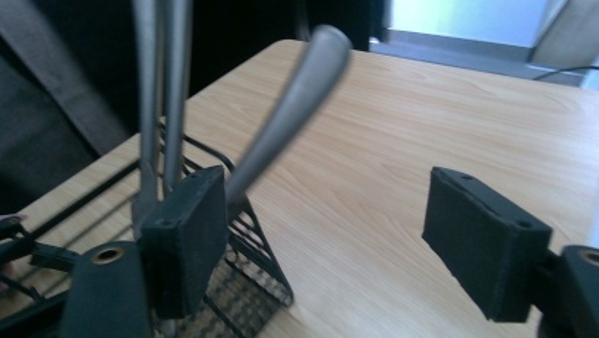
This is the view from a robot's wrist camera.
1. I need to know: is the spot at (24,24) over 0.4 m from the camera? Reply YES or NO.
YES
